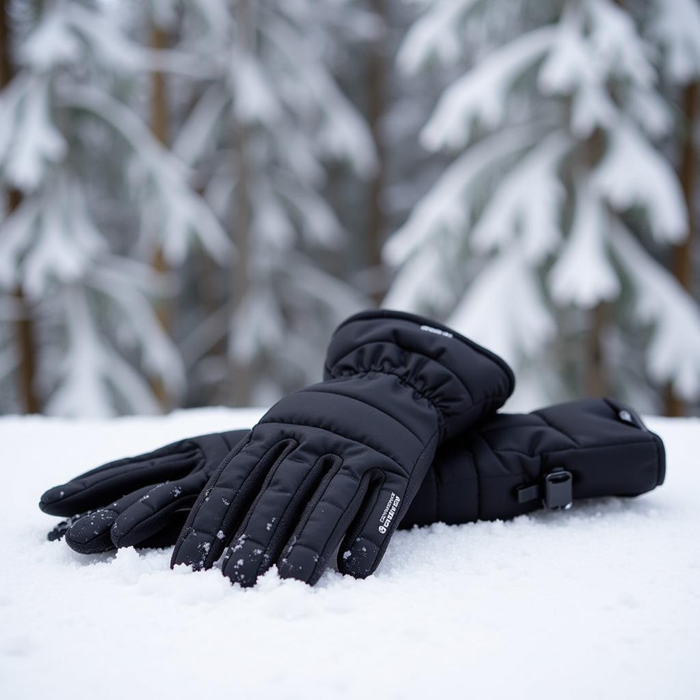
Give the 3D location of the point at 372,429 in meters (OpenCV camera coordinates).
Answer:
(0.06, 0.22, 1.63)

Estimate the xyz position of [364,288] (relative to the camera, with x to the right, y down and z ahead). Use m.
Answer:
(0.29, -1.24, 11.95)

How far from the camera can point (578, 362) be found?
5832mm

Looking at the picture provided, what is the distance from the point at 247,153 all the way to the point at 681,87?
556 cm

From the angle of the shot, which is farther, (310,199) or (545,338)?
(310,199)

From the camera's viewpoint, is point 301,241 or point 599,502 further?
point 301,241

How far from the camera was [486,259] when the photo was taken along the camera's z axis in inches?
254

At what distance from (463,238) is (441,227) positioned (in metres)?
0.32

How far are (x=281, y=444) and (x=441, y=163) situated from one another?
12.6m

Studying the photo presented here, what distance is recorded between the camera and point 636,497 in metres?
2.04

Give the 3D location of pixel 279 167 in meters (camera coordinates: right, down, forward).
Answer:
(-1.14, -2.97, 9.72)

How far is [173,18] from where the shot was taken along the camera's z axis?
884 cm

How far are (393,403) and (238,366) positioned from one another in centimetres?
679

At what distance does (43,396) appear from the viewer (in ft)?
27.8

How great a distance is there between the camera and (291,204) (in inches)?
363

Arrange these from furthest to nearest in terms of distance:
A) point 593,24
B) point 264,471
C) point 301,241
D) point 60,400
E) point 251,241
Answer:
1. point 301,241
2. point 251,241
3. point 60,400
4. point 593,24
5. point 264,471

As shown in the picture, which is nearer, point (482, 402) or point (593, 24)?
point (482, 402)

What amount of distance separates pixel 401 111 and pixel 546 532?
39.7ft

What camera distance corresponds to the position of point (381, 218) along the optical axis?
11055mm

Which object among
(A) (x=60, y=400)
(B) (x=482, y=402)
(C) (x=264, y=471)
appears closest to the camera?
(C) (x=264, y=471)

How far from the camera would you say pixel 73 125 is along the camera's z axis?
605 centimetres

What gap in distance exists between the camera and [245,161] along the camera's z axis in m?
8.41

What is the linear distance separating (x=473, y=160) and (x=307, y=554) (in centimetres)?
479
